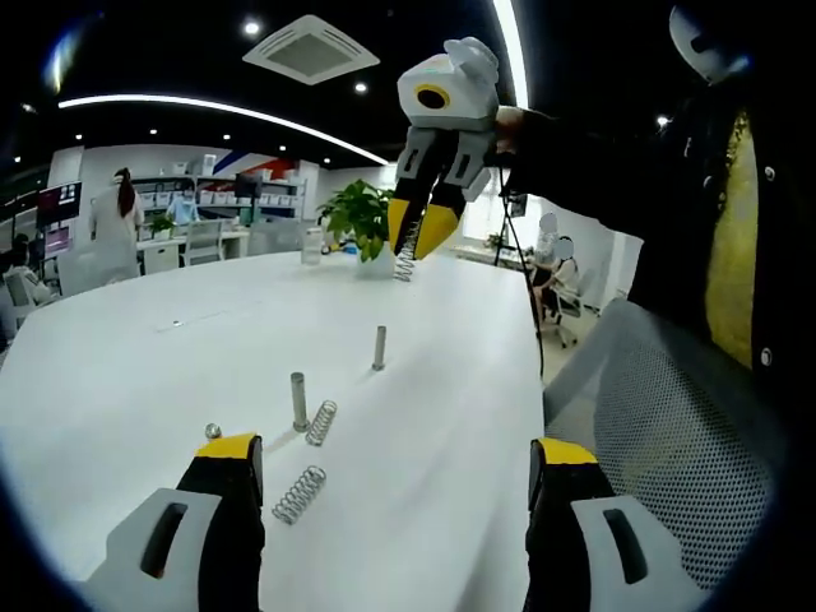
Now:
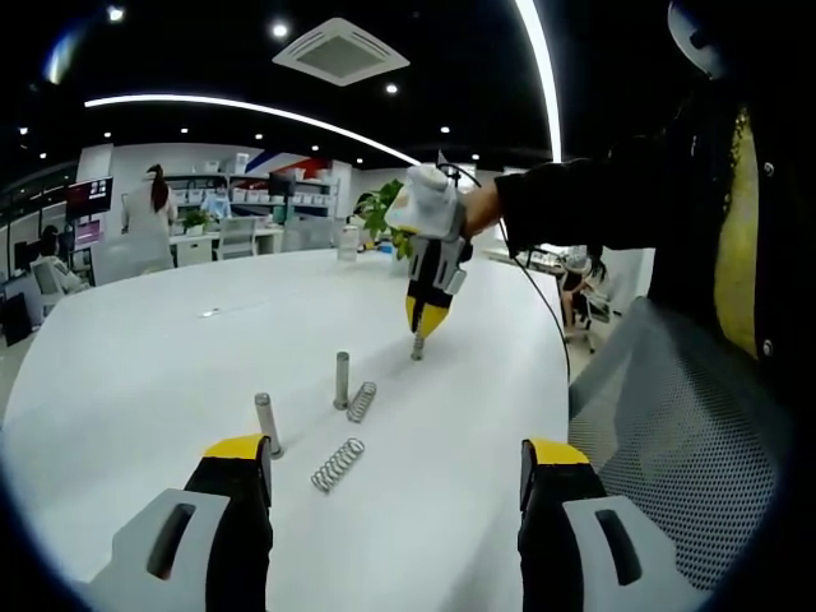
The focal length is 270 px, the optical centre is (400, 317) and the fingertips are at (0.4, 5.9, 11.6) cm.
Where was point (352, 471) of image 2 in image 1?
[315, 500]
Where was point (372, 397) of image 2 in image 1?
[332, 416]
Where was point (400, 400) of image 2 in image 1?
[363, 419]
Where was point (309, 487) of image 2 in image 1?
[271, 519]
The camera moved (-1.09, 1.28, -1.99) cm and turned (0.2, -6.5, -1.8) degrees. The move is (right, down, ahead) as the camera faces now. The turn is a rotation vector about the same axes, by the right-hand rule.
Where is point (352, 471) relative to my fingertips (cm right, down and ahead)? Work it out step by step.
Same point in image 1: (315, 500)
Lens distortion: too large to triangulate
Estimated depth: about 18.2 cm
Right of the camera: about -3.7 cm
Down from the camera: about 11.9 cm
Offset = (right, down, depth) - fingertips = (-3.7, 11.9, 18.2) - (0.4, 5.9, 11.6) = (-4.1, 6.0, 6.6) cm
Between the fingers? no
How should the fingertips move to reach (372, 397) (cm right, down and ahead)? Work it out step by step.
Same point in image 1: (332, 416)
Lens distortion: too large to triangulate
Estimated depth: about 27.5 cm
Right of the camera: about -2.9 cm
Down from the camera: about 8.4 cm
Offset = (right, down, depth) - fingertips = (-2.9, 8.4, 27.5) - (0.4, 5.9, 11.6) = (-3.3, 2.5, 15.9) cm
Between the fingers? no
